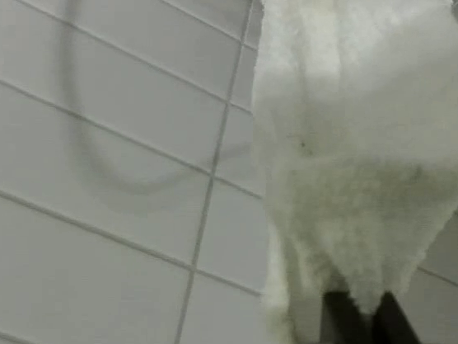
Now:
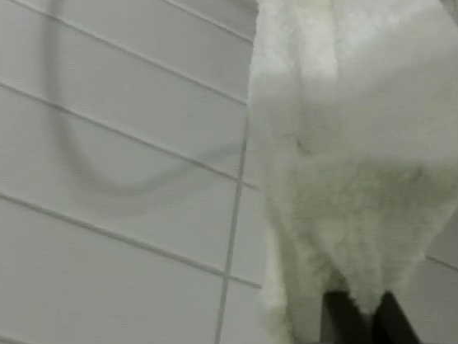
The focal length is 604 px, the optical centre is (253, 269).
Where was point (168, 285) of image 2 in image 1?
[134, 277]
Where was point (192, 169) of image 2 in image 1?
[166, 163]
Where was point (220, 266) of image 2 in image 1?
[187, 260]
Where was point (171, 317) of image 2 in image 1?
[136, 308]
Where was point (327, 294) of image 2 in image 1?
on the gripper
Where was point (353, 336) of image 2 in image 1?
on the gripper
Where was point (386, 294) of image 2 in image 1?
on the gripper
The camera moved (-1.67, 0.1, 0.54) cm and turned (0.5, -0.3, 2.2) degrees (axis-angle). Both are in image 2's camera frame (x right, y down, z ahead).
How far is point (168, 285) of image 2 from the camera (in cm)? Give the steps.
In image 1: (134, 277)
Lens distortion: small
Corrected for the turn = (134, 277) rotated by (-0.5, 0.3, -2.2) degrees = (138, 287)
Shift in x = 138 − 168 = -30 px
Pixels from centre = 138 − 253 = -115 px
Depth = (focal length × move right − pixels from centre × move ahead) ÷ shift = (604 × (-1.67) − (-115) × 0.54) ÷ (-30) = (-1008.68 − (-62.1)) ÷ (-30) = -946.58 ÷ (-30) = 31.6 cm
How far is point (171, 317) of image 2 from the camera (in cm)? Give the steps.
In image 1: (136, 308)
Lens distortion: small
Corrected for the turn = (136, 308) rotated by (-0.5, 0.3, -2.2) degrees = (141, 318)
Shift in x = 141 − 171 = -30 px
Pixels from centre = 141 − 253 = -112 px
Depth = (focal length × move right − pixels from centre × move ahead) ÷ shift = (604 × (-1.67) − (-112) × 0.54) ÷ (-30) = (-1008.68 − (-60.48)) ÷ (-30) = -948.2 ÷ (-30) = 31.6 cm
